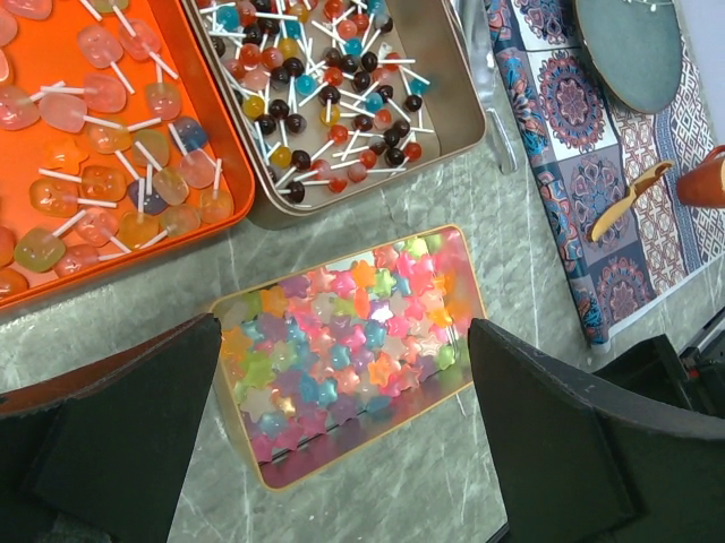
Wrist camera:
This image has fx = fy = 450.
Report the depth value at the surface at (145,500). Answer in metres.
0.100
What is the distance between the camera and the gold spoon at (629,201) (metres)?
0.511
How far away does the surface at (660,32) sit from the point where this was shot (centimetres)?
54.9
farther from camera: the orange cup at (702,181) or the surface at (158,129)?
orange cup at (702,181)
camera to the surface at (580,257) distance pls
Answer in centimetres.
43.8
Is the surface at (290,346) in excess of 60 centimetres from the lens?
no
